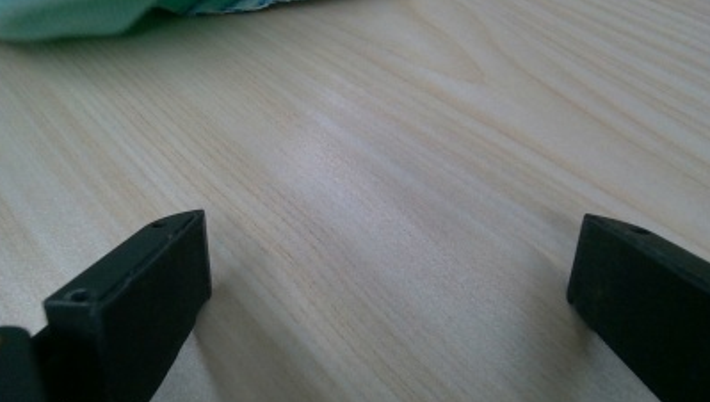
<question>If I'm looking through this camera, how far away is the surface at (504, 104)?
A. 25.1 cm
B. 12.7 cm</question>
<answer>B</answer>
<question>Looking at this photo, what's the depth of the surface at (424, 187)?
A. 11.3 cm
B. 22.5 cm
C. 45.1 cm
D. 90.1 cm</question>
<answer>A</answer>
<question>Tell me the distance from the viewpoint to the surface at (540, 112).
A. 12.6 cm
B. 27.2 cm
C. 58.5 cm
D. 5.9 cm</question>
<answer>A</answer>
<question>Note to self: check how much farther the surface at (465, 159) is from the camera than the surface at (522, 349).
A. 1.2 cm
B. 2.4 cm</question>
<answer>B</answer>
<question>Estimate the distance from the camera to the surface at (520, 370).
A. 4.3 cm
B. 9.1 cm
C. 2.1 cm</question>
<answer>B</answer>
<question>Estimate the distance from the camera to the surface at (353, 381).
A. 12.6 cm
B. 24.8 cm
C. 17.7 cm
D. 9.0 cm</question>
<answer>D</answer>
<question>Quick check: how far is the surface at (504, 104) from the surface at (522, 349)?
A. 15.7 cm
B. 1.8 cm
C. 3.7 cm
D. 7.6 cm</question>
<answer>D</answer>
